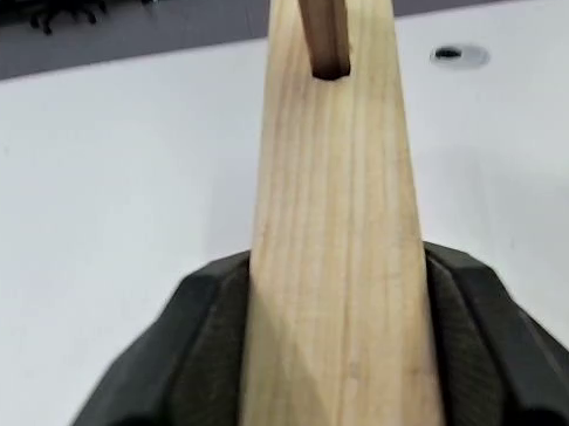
the spot at 347,405 or the spot at 363,213 farther away	The spot at 363,213
the spot at 529,229 depth estimate	19 cm
camera depth of the spot at 324,150	10 cm
depth to the spot at 317,186	9 cm
